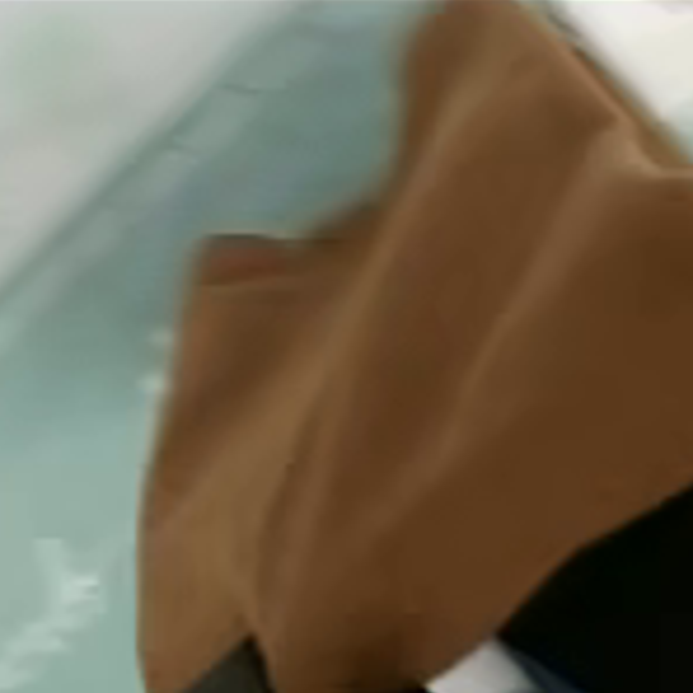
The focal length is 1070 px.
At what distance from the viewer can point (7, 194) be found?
51.3 centimetres

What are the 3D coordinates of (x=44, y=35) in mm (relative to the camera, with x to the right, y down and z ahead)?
(-136, -140, 493)

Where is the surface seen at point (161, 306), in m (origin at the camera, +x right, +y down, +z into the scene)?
(-0.088, -0.019, 0.508)

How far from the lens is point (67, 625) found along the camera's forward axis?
1.709 feet

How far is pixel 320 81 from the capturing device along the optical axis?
0.486 meters

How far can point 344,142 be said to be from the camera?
0.490 m

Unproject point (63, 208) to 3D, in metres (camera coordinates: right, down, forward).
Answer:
(-0.134, -0.065, 0.510)

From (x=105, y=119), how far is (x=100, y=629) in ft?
0.806

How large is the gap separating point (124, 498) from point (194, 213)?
0.142 metres

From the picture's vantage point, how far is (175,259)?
50.5cm

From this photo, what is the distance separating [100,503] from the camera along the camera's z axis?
20.35 inches

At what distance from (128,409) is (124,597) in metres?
0.093

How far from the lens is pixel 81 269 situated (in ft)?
1.678

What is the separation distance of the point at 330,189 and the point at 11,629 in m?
0.269

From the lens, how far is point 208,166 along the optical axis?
49.5 cm

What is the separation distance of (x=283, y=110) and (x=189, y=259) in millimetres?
80

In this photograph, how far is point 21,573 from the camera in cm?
52.3

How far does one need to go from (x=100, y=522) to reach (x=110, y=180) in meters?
0.164
